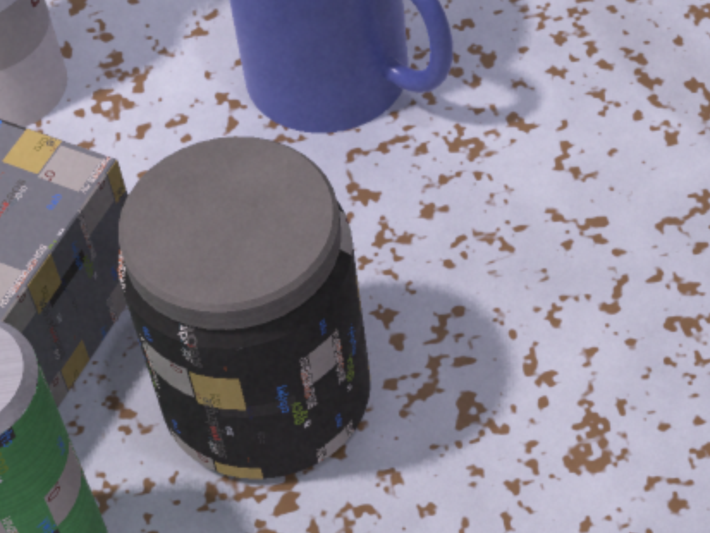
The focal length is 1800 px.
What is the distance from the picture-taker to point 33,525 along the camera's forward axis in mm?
647

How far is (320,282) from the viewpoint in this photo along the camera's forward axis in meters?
0.65

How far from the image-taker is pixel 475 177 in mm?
814

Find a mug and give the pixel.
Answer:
(329,4)

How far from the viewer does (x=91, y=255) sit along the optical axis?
2.433 feet

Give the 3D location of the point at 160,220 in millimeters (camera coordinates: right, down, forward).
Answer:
(-70, -16, 659)

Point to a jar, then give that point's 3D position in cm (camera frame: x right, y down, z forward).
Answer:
(246,305), at (-3.8, 1.4, 63.5)

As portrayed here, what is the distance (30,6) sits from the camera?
2.657 feet

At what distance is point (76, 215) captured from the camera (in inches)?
28.32

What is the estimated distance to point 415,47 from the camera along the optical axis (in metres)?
0.86

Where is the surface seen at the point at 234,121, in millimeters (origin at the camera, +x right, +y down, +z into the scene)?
(-56, -67, 845)

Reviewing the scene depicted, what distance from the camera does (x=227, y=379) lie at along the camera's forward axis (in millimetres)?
664
